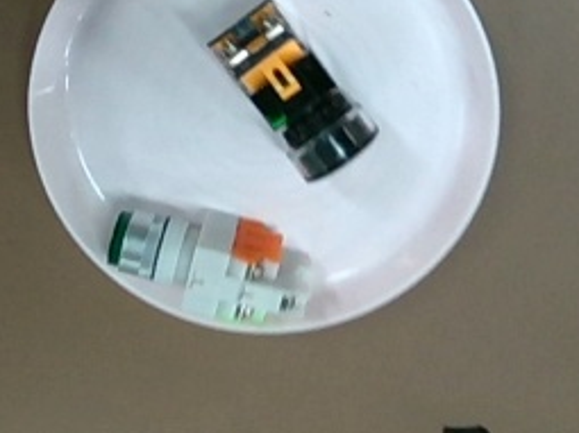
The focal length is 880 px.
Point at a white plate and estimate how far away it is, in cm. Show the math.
Location: (137, 116)
Opposite edges: (30, 108), (498, 108)
Apparent size = 498 - 30 = 468 px
Actual size: about 18.3 cm
Distance = focal length * actual size / apparent size = 880 * 18.3 / 468 = 34.4 cm
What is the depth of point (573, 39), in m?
0.34
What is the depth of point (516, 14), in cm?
34.0
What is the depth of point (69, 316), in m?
0.40
